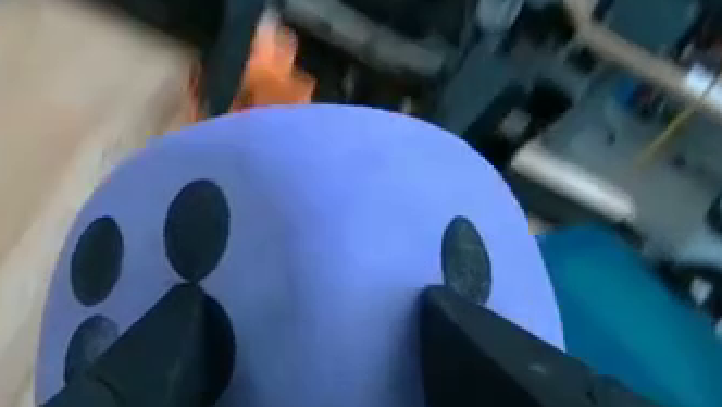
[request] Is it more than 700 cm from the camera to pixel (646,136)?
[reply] No
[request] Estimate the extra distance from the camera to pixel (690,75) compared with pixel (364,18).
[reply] 212.4 cm
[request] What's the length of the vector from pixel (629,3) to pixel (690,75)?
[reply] 32.4 cm
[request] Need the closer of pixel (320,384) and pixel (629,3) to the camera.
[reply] Pixel (320,384)
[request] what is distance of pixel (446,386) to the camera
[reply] 9.4 cm
